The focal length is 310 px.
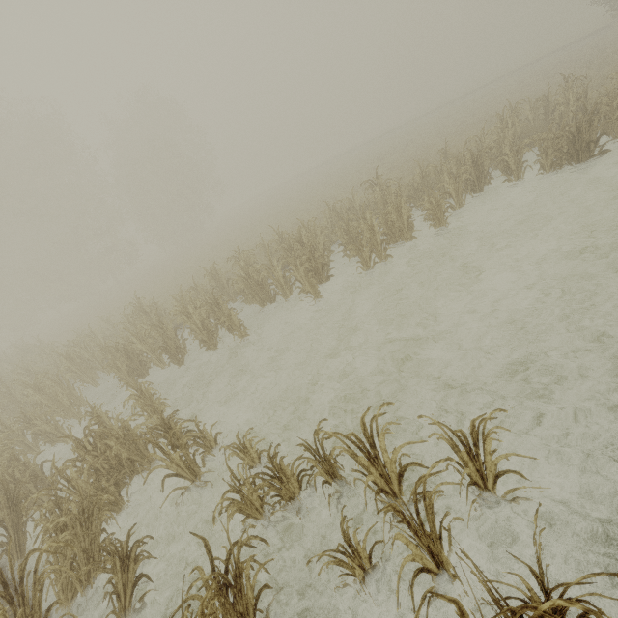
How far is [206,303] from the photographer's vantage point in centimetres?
953

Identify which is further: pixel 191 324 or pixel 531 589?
pixel 191 324

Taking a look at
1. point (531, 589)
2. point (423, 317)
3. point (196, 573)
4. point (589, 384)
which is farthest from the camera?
point (423, 317)

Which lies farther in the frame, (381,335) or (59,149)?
(59,149)

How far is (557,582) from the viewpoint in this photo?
2.95 m

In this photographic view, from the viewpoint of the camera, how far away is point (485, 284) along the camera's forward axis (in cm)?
723

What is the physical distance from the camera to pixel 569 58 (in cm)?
2297

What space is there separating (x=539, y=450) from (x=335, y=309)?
5.99 metres

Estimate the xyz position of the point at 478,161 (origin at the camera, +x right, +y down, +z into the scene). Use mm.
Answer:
(5446, -4732, 9930)

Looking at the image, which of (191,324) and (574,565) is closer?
(574,565)

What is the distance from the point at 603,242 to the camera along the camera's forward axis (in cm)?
658

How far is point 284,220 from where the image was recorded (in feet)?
72.9

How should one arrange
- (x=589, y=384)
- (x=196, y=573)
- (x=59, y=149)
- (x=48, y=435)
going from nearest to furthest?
(x=589, y=384), (x=196, y=573), (x=48, y=435), (x=59, y=149)

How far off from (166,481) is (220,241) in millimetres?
21603

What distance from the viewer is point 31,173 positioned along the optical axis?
2708 cm

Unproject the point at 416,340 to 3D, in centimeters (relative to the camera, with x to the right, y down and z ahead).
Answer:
(233, 68, 670)

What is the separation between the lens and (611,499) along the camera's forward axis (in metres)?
3.26
